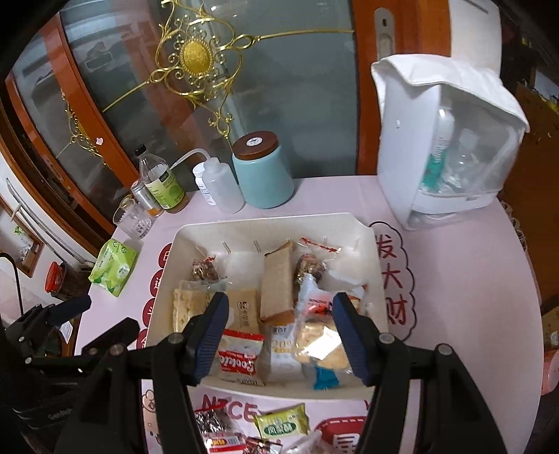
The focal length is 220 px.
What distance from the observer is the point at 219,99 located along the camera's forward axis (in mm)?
357

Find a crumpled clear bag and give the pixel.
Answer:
(322, 343)

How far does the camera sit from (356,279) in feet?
1.070

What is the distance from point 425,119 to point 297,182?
0.326 m

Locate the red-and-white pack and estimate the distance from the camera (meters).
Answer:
[239, 356], 0.247 meters

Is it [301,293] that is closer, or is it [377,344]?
[377,344]

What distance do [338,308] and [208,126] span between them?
0.473m

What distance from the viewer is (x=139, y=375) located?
57 mm

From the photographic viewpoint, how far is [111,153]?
42.4cm

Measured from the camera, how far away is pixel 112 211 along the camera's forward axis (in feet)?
2.406

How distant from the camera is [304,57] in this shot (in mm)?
282

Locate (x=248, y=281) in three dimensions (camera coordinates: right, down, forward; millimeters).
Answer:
(-55, 71, 363)

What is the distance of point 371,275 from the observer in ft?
0.892

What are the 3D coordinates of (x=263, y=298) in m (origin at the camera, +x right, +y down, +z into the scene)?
(-0.025, 0.086, 0.311)

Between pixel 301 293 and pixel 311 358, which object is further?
pixel 301 293

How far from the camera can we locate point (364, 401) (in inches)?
8.64

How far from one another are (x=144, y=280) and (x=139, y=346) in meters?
0.151

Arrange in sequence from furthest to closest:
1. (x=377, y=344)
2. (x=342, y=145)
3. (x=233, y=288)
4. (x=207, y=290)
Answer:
(x=342, y=145) > (x=233, y=288) > (x=207, y=290) > (x=377, y=344)

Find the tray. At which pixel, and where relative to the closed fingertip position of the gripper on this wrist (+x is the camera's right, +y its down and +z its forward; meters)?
(372, 253), offset (0.122, -0.019, 0.136)

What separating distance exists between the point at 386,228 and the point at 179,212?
1.591 ft
